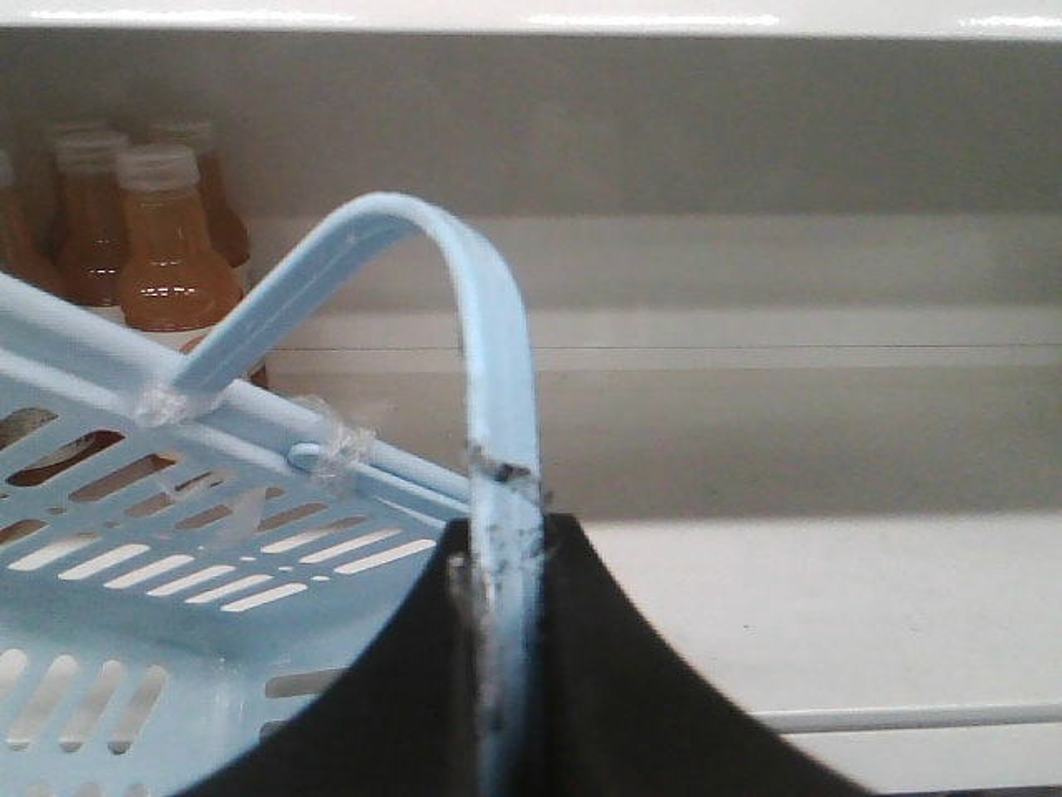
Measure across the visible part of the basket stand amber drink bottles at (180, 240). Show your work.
Physical size ~ 9.1 cm
Endpoints: (180, 145), (180, 332)
Size in pixels = 332 - 145 = 187 px
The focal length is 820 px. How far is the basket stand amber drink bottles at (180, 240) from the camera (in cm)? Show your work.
Depth = focal length * physical size / size in pixels = 820 * 9.1 / 187 = 39.9 cm
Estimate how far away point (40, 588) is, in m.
0.27
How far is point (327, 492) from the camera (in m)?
0.19
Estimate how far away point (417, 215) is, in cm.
11.7
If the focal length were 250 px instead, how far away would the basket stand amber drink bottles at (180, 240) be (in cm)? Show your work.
Depth = focal length * physical size / size in pixels = 250 * 9.1 / 187 = 12.2 cm
